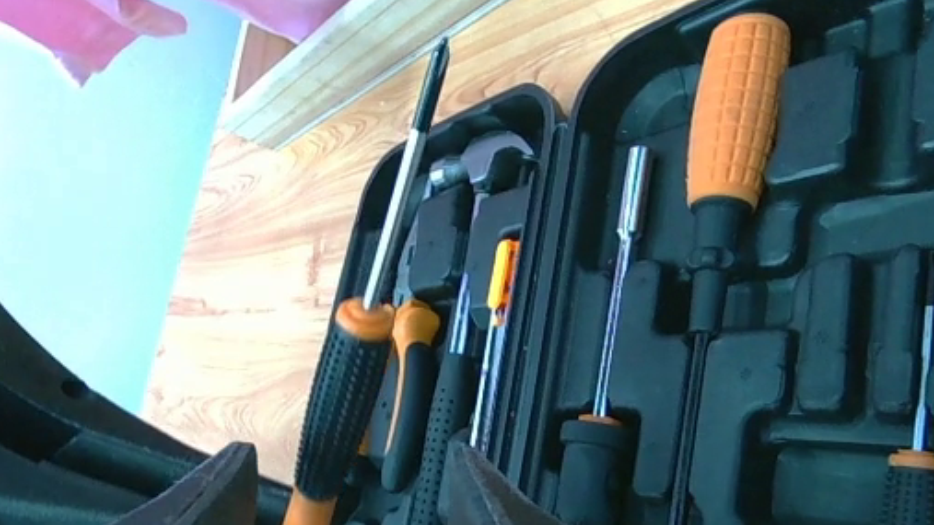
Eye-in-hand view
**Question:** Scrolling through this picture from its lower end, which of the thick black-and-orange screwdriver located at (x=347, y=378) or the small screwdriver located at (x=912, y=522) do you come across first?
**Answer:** The small screwdriver

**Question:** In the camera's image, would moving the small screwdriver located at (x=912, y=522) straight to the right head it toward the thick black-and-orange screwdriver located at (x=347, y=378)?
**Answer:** No

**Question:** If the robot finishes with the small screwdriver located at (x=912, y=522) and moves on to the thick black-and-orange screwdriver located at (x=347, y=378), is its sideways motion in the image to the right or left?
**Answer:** Left

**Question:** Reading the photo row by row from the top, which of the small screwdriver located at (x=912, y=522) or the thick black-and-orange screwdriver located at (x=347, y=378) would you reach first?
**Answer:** The thick black-and-orange screwdriver

